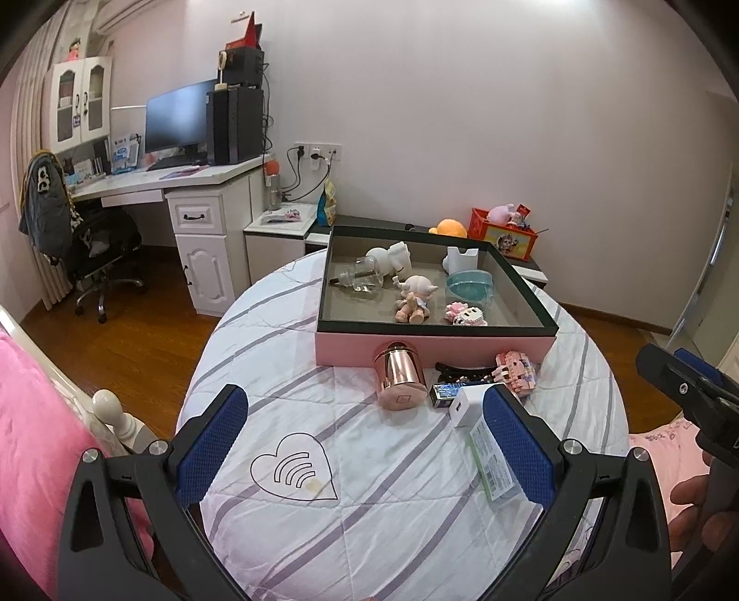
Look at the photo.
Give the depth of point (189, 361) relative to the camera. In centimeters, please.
109.9 cm
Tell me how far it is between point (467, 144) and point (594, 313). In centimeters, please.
161.0 cm
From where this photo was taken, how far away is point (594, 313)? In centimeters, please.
167.2 cm
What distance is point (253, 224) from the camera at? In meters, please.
1.231 m
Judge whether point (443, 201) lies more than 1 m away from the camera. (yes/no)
Yes
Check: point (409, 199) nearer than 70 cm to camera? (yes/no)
No
